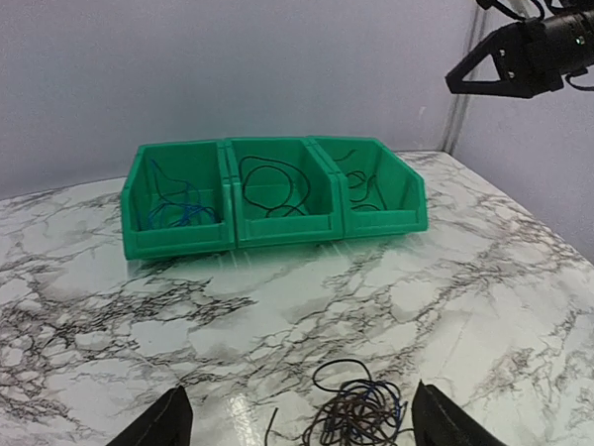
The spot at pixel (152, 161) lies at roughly 43.1 centimetres from the camera.
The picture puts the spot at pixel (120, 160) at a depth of 52.2 centimetres.
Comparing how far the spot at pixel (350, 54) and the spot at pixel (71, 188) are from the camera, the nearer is the spot at pixel (71, 188).
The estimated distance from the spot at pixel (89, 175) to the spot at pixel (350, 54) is 52.7 centimetres.
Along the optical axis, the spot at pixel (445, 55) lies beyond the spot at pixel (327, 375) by 38.2 centimetres.
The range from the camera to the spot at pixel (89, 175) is 51.1 centimetres.
